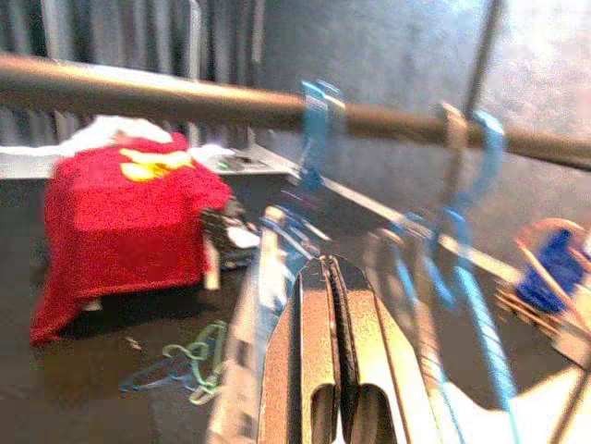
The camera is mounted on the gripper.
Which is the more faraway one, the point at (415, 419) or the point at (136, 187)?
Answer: point at (136, 187)
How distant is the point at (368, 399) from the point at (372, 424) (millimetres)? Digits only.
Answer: 5
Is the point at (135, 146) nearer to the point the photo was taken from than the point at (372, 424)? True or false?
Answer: false
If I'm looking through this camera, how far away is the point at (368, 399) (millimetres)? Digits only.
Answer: 68
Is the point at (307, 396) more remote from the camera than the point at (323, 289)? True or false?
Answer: false
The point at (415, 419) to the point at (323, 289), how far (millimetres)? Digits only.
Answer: 31
